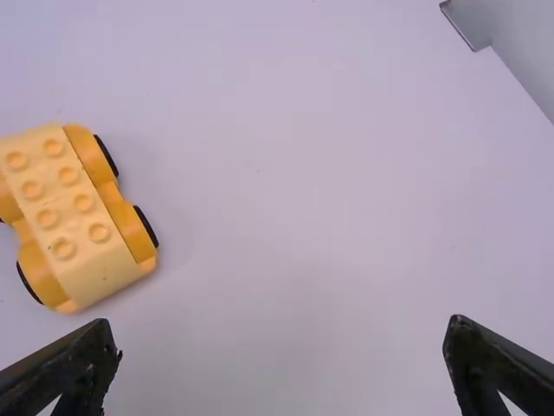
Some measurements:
**sideways and vertical correction to aim the gripper at the yellow car (inches)? Return JSON. Count right and up as positive.**
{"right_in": -3.8, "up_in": 0.1}

**how far forward along the approach axis is the yellow car relative to the finger tips
Use inches. Return JSON.**
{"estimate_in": 2.7}

